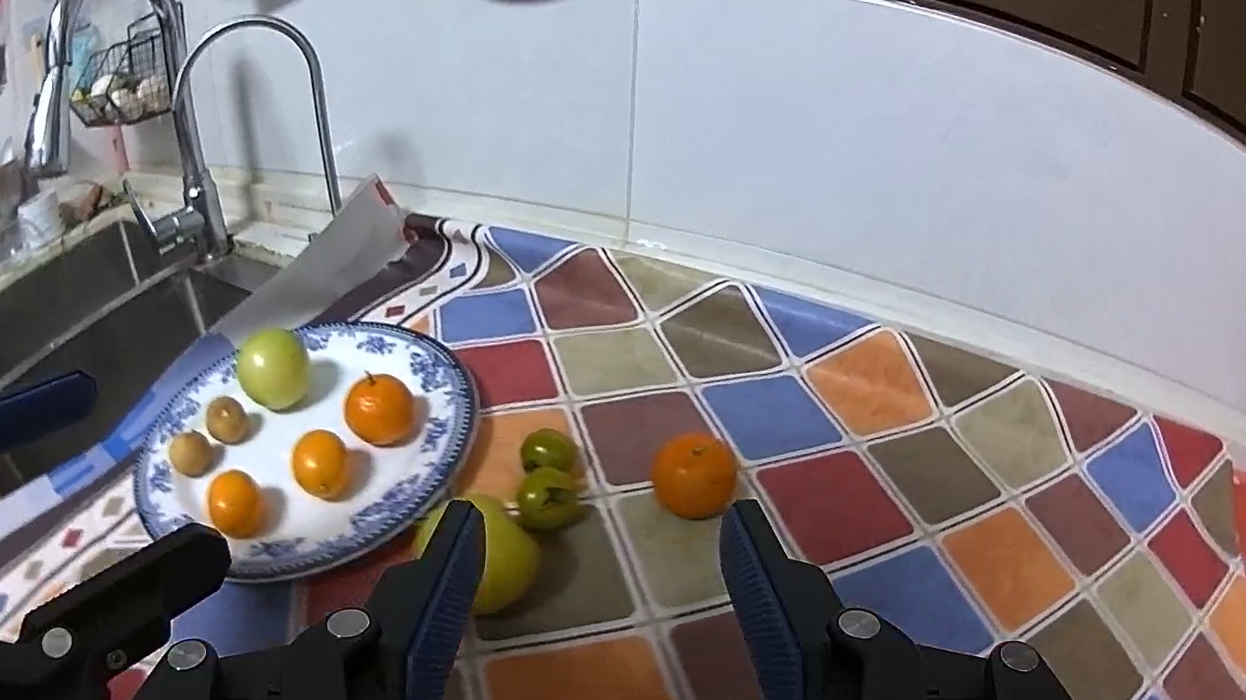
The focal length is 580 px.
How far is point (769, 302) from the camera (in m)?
0.375
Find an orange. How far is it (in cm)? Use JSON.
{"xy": [695, 472], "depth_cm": 26.1}
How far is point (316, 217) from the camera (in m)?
0.567
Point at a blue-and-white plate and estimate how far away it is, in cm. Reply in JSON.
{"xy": [306, 534], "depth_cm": 24.3}
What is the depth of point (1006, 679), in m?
0.057
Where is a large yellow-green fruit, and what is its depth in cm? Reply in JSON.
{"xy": [513, 555], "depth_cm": 21.1}
